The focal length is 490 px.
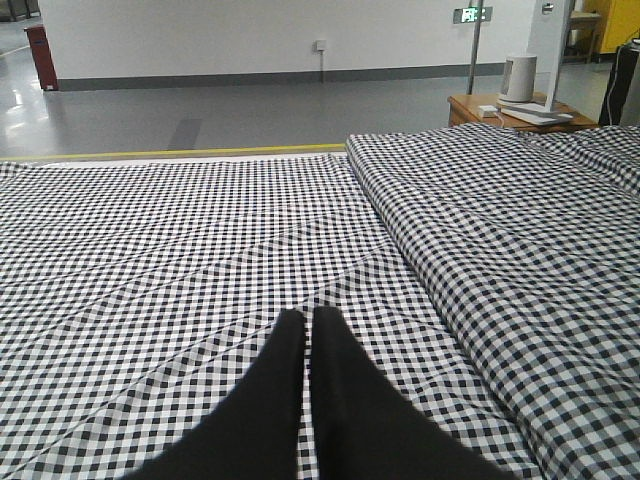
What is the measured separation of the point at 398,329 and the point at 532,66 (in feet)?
5.042

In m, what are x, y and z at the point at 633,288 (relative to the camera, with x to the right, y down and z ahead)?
(0.461, 0.099, 0.707)

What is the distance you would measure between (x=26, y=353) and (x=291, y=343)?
81.0 cm

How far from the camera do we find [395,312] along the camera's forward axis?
0.826 m

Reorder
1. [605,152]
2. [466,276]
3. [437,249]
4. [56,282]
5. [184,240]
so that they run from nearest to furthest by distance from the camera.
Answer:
[466,276], [437,249], [56,282], [184,240], [605,152]

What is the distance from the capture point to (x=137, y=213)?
3.905 feet

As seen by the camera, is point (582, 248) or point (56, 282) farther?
point (56, 282)

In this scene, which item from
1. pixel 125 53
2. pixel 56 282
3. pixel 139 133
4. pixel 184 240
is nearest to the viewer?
pixel 56 282

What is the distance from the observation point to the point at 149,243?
3.464ft

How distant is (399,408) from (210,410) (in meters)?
0.635

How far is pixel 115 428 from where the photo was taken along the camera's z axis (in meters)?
0.628

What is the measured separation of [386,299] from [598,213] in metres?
0.441

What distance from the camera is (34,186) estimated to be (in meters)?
1.346

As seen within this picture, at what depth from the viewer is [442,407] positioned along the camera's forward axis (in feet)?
2.121

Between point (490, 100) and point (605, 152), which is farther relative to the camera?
point (490, 100)

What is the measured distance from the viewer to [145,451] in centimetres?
60.1

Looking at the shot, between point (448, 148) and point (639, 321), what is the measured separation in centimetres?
72.8

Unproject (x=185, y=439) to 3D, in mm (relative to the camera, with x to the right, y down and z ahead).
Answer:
(-16, 29, 65)

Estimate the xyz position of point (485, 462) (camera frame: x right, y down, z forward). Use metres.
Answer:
(0.023, 0.031, 0.063)

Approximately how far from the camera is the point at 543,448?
54.7 centimetres

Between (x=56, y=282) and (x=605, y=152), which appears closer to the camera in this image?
(x=56, y=282)

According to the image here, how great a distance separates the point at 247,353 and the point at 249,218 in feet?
1.503

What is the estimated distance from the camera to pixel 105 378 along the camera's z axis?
708mm
